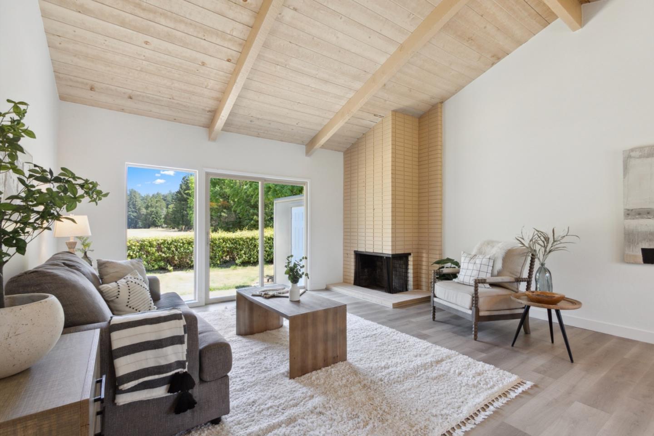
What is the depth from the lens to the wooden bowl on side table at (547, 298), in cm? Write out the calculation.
Edge pixels: (524, 293), (564, 298)
Actual size parallel to the image plane ≈ 35.5 cm
Size in the image = sqrt((564 - 524)^2 + (298 - 293)^2) = 40 px
Focal length ≈ 310 px
Depth = focal length * actual size / size in the image = 310 * 35.5 / 40 = 275.1 cm
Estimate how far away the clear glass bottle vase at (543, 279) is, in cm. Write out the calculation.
Edge pixels: (543, 263), (544, 291)
Actual size parallel to the image plane ≈ 30.3 cm
Size in the image = sqrt((544 - 543)^2 + (291 - 263)^2) = 28 px
Depth = focal length * actual size / size in the image = 310 * 30.3 / 28 = 335.5 cm
